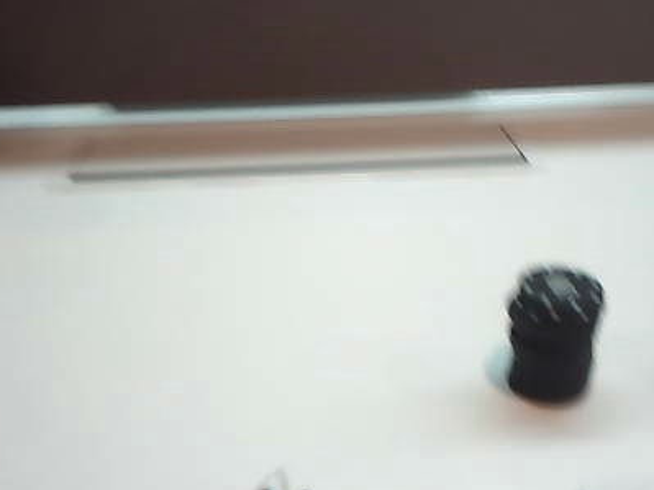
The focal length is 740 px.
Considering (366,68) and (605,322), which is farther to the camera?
(366,68)

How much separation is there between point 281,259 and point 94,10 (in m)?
0.331

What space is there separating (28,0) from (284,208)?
31.1 centimetres

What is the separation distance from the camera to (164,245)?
0.502m

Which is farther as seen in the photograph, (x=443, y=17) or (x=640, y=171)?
(x=443, y=17)

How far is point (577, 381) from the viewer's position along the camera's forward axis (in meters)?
0.343

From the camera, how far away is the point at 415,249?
484 millimetres

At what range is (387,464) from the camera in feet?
1.046

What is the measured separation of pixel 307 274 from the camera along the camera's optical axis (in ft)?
1.518

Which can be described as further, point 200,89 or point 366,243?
point 200,89

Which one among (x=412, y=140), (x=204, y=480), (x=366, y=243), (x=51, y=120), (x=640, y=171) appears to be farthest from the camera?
(x=51, y=120)

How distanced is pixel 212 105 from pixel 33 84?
161 millimetres

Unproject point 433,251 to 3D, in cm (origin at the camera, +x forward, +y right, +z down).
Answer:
(48.4, 7.0, 0.4)

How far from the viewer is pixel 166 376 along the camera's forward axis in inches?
14.91

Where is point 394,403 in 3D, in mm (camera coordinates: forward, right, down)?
(353, 32, 75)

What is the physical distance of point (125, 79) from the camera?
0.694 meters

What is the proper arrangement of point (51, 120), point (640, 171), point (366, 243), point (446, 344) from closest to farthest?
1. point (446, 344)
2. point (366, 243)
3. point (640, 171)
4. point (51, 120)

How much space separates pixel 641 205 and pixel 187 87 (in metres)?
0.413

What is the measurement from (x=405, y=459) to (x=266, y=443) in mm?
62

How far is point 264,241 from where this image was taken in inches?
19.79

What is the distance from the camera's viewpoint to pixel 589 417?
34.0 centimetres

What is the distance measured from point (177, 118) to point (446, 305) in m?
0.405

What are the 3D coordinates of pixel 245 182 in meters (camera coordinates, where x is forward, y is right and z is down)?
(0.592, -0.065, -0.050)
